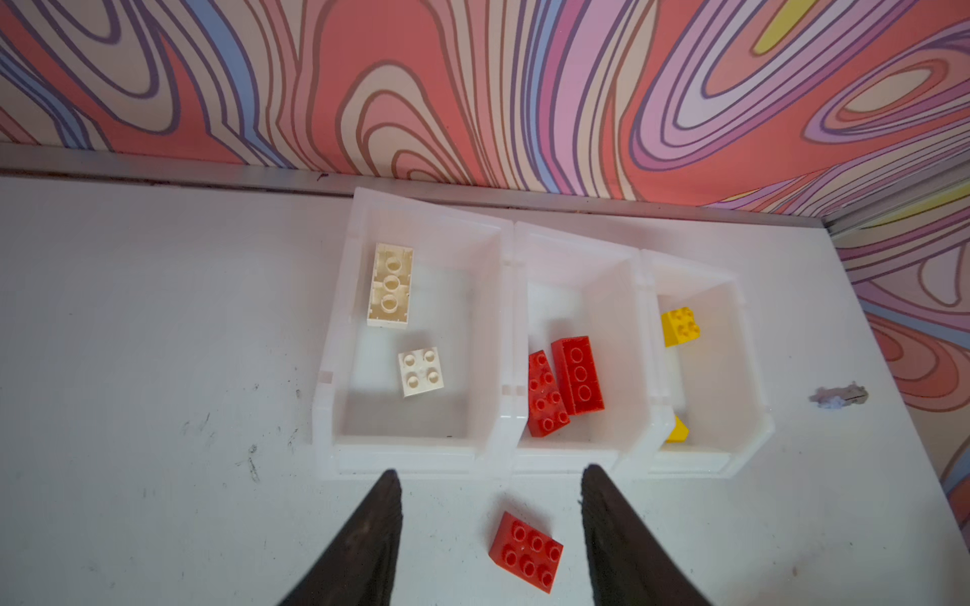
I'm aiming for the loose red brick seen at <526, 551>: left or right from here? Right
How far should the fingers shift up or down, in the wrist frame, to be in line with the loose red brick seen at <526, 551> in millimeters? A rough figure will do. Down: 189 mm
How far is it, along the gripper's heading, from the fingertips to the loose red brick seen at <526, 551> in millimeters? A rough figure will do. 86 mm
